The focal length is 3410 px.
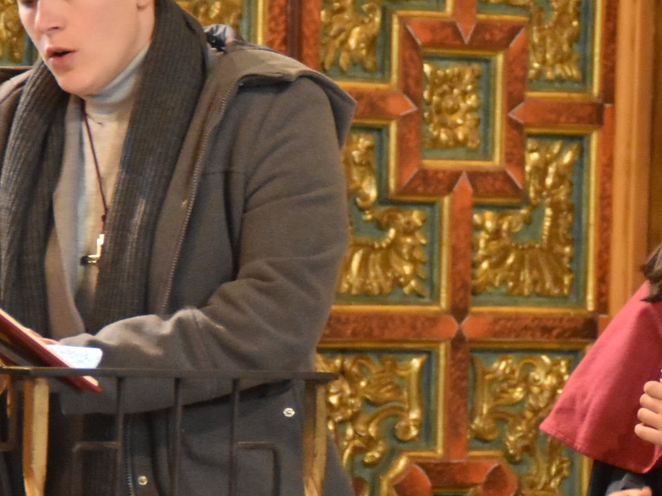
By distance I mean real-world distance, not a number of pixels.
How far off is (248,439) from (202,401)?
0.30 ft

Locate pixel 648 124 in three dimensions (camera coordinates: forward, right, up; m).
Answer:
(8.10, 0.76, 0.29)

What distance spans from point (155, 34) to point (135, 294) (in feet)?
1.45

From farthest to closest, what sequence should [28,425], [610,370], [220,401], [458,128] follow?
[458,128] → [610,370] → [220,401] → [28,425]

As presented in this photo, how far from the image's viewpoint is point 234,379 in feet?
12.5

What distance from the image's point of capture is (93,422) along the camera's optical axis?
4.26m

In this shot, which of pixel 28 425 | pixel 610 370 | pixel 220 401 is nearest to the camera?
pixel 28 425

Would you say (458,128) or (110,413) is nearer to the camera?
(110,413)

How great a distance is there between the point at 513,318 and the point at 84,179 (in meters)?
3.65

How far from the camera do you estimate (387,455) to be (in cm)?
800

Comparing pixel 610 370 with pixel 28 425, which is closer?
pixel 28 425

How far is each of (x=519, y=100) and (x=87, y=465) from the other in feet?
13.0

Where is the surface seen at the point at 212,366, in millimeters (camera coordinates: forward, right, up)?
(4133, -143, -144)

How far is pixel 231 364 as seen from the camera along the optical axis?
4.17 m

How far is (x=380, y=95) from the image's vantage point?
787 cm

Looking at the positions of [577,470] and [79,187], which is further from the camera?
[577,470]

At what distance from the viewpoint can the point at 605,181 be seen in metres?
8.19

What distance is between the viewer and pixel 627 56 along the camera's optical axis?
8.11 meters

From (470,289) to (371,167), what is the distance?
1.31 ft

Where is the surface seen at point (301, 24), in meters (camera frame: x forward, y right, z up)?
(7.74, -0.07, 0.51)

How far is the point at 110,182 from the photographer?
4.49 m

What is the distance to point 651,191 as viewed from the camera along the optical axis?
8.10 m

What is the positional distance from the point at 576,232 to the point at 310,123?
150 inches
